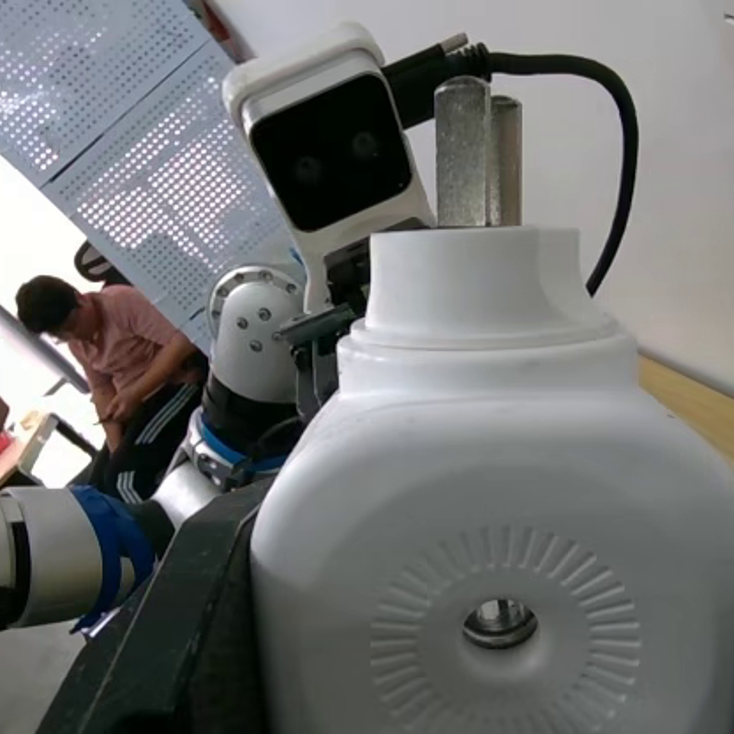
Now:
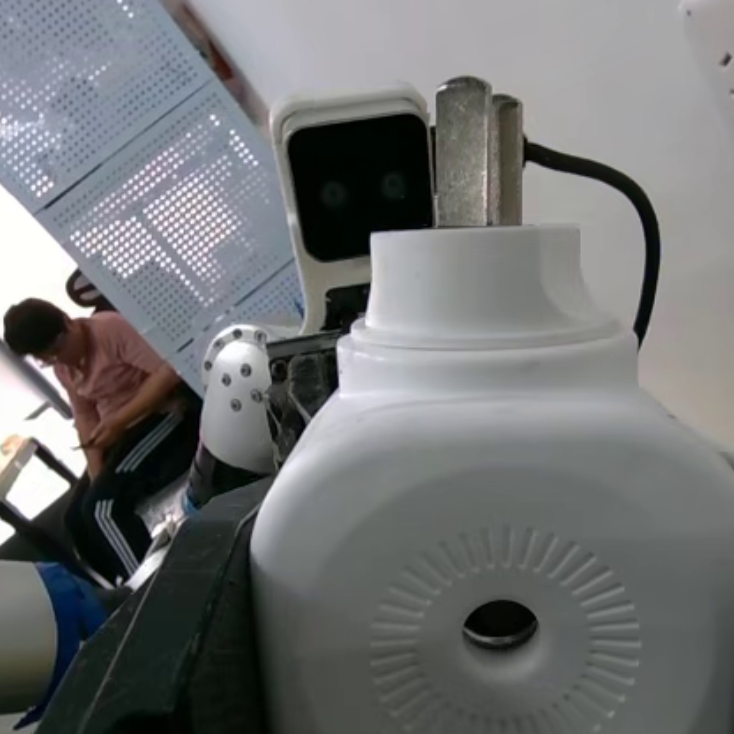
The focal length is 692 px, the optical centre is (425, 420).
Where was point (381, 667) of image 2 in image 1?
moved
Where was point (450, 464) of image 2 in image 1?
moved
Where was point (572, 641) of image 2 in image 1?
moved
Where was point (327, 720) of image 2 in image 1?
moved
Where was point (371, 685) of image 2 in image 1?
moved
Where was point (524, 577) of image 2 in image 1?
moved
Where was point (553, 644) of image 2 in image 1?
moved
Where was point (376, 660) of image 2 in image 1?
moved
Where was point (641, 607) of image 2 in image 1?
moved
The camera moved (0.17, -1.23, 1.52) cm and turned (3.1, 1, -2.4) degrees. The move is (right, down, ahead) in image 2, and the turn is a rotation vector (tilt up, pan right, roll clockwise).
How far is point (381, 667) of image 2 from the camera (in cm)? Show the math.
Same point in image 1: it moved, so can't triangulate
Estimated depth ≈ 7.7 cm
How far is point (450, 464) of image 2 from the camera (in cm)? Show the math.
Same point in image 1: it moved, so can't triangulate
Estimated depth ≈ 7.1 cm
